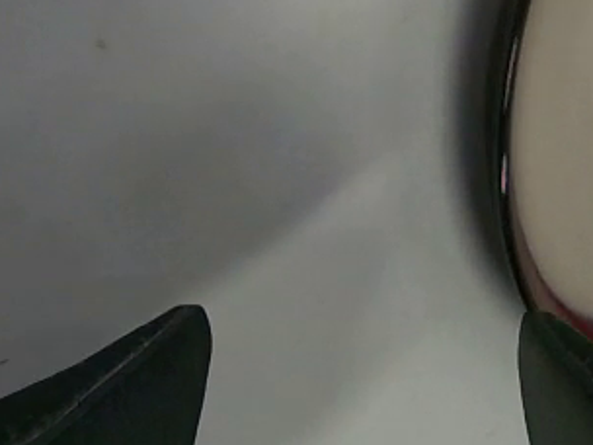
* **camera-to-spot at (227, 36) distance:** 0.160 metres
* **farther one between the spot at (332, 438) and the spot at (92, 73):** the spot at (332, 438)
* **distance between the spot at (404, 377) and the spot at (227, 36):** 0.111 metres
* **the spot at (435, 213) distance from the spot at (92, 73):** 0.100 metres
